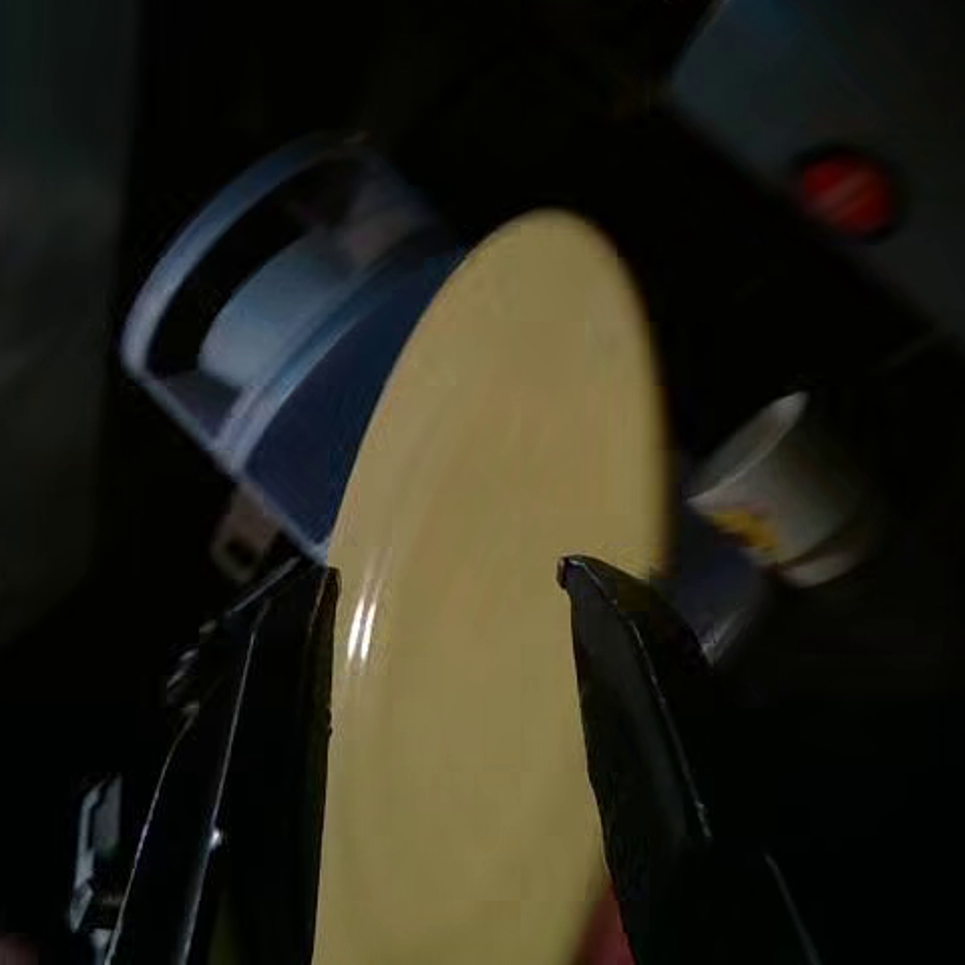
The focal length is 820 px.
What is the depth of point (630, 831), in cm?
7.9
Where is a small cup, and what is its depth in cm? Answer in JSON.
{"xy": [779, 487], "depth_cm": 43.2}
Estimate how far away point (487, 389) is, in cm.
25.0
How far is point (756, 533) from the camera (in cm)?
44.4
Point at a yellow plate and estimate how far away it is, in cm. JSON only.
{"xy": [509, 457], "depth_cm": 23.6}
